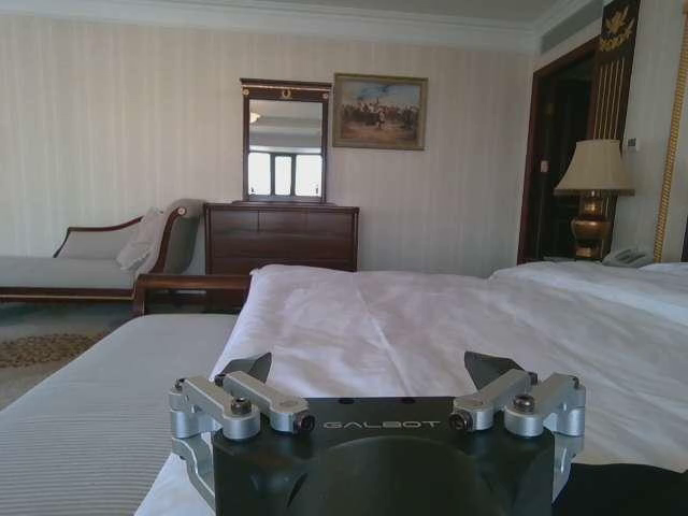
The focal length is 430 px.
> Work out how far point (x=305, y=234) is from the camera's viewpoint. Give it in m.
3.20 m
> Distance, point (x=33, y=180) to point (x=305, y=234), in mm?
2269 mm
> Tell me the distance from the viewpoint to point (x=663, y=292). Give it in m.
1.15 m
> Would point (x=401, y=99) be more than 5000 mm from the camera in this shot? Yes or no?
no
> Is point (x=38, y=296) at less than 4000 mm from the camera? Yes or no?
yes
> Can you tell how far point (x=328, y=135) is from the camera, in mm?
3581 mm
